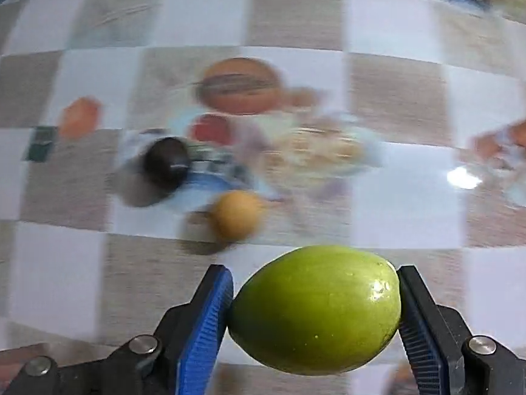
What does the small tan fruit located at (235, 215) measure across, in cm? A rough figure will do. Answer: Approximately 3 cm
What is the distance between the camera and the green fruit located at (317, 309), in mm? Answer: Approximately 88 mm
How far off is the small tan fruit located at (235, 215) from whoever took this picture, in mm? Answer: Approximately 171 mm
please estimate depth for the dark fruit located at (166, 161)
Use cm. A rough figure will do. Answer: Approximately 18 cm
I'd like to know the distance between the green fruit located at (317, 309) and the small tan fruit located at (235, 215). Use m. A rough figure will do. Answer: Approximately 0.09 m
